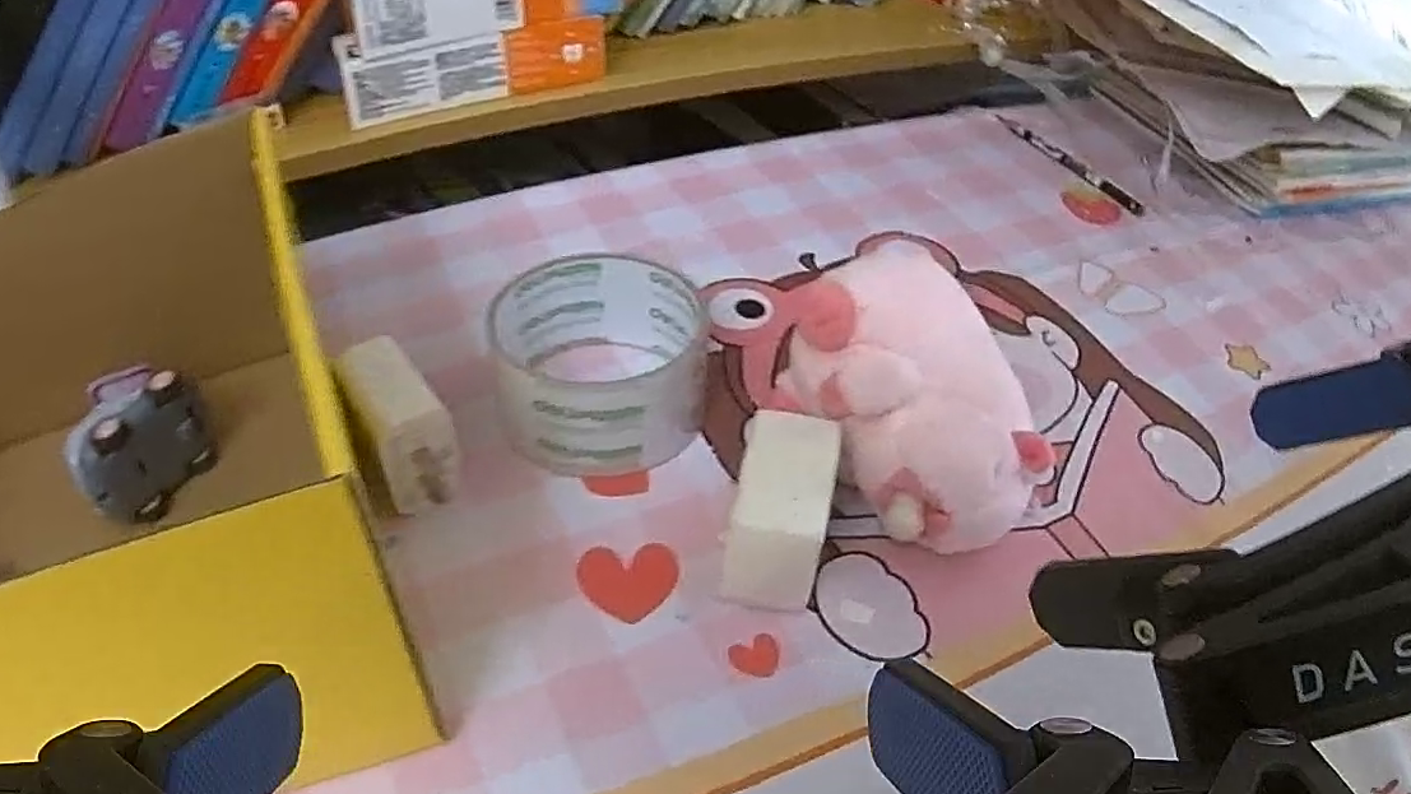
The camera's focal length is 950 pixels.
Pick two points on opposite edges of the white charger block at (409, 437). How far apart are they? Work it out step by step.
Actual size: about 6.8 cm
Opposite edges: (363, 340), (441, 502)
Size in pixels = sqrt((441 - 363)^2 + (502 - 340)^2) = 180 px
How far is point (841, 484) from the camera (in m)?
0.337
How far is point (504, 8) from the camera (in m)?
0.464
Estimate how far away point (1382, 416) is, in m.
0.174
